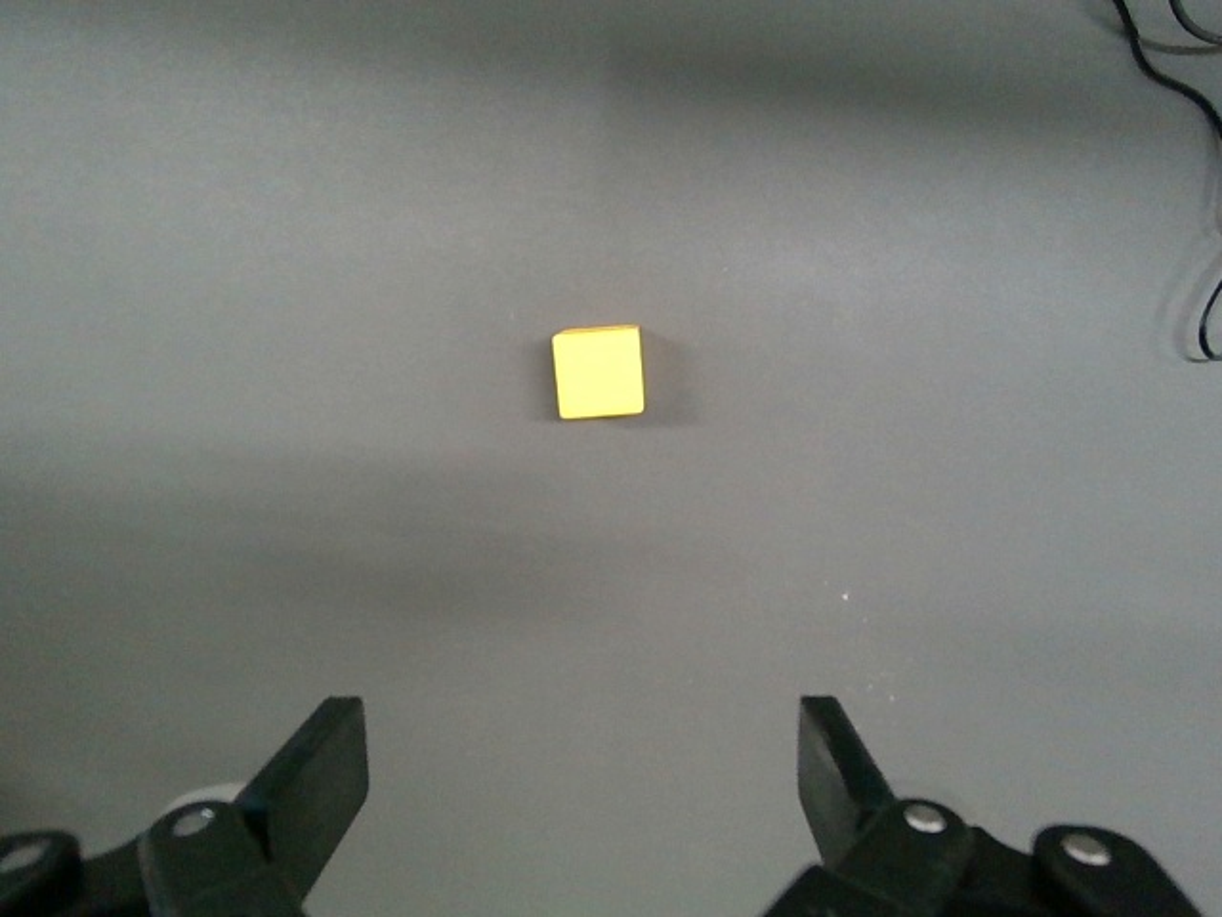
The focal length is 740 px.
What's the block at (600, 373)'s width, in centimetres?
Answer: Just about 5.1 centimetres.
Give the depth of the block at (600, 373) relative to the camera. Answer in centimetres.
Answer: It's 43.6 centimetres away.
